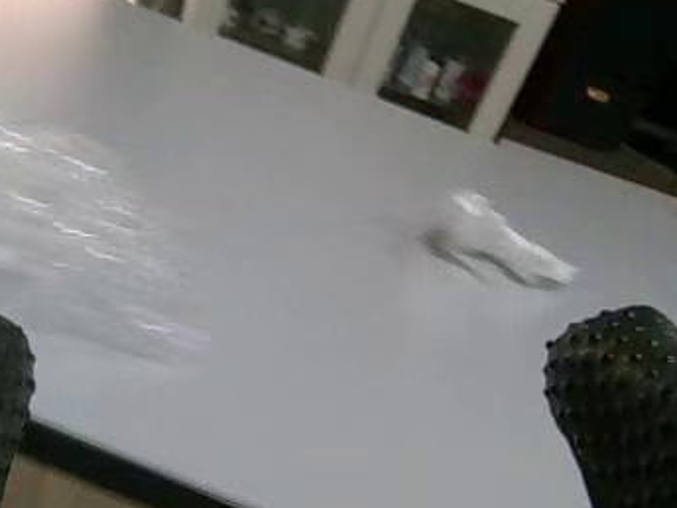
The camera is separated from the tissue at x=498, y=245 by 46.9 centimetres.
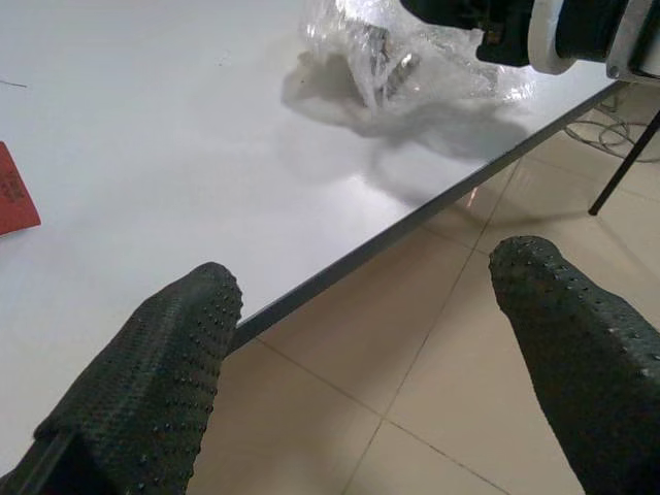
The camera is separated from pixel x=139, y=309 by 7.7 centimetres.
